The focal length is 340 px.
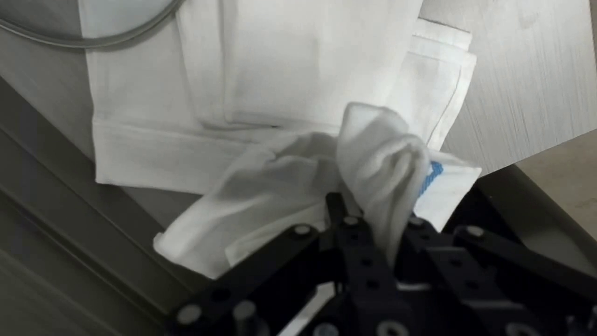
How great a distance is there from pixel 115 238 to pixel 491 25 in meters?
0.413

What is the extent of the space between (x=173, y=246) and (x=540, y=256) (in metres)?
0.158

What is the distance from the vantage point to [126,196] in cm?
38.9

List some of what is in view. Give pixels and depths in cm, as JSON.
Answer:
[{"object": "towel", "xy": [373, 154], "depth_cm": 14.7}]

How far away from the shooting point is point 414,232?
125mm

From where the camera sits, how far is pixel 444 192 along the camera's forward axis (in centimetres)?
19.1

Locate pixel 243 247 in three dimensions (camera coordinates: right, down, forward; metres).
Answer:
(-0.029, 0.041, 0.179)

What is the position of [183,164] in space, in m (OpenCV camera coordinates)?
(-0.122, -0.005, 0.360)

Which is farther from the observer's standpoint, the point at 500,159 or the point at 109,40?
the point at 500,159

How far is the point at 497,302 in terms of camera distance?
3.19 inches

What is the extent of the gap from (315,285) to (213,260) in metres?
0.083

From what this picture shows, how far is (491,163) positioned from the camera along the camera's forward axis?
0.374 m

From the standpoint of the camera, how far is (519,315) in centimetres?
7.6

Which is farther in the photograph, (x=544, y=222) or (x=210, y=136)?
(x=544, y=222)

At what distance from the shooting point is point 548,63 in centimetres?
31.6

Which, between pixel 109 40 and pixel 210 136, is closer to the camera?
pixel 109 40

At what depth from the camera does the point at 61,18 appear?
288mm
